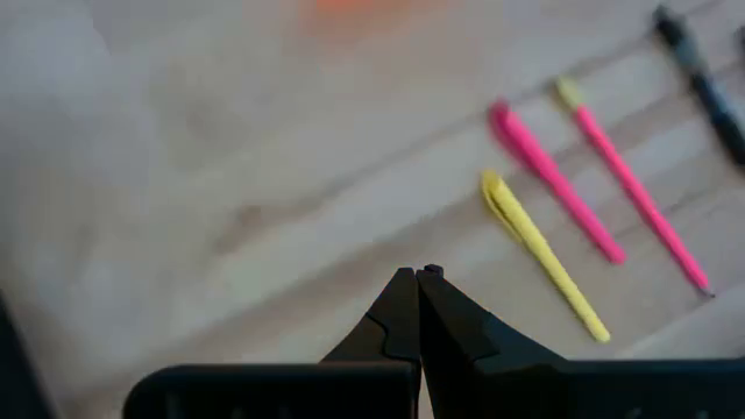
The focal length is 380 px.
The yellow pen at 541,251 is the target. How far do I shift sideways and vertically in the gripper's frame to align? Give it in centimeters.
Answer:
right 9.9cm, down 5.3cm
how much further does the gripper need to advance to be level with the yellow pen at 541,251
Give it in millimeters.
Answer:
~127mm
